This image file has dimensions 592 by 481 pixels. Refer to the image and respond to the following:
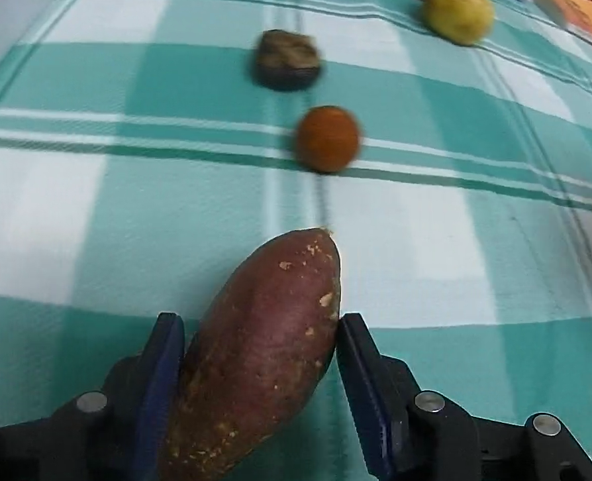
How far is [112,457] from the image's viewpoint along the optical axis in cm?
6.1

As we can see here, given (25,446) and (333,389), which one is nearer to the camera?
(25,446)

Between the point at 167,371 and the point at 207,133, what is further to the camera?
the point at 207,133

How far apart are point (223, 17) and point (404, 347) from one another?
243mm

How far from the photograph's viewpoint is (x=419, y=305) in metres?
0.162

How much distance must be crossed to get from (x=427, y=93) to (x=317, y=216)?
13.6 cm

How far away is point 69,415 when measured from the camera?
0.212 ft

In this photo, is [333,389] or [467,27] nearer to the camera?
[333,389]

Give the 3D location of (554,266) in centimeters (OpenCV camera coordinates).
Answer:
(14.1, 1.6, 18.9)

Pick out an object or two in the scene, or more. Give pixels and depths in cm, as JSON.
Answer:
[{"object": "reddish-brown sweet potato", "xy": [253, 364], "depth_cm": 9.4}, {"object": "small orange fruit", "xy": [328, 138], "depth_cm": 17.6}, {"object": "yellow apple", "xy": [459, 9], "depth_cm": 27.5}]

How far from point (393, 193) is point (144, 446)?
15.9 centimetres

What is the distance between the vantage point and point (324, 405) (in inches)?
5.26

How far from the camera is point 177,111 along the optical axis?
194 millimetres

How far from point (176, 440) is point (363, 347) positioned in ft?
0.168

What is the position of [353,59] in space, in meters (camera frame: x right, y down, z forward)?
(0.040, -0.120, 0.253)

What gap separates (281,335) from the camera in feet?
0.324

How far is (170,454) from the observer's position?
0.086m

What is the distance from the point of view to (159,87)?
0.202 meters
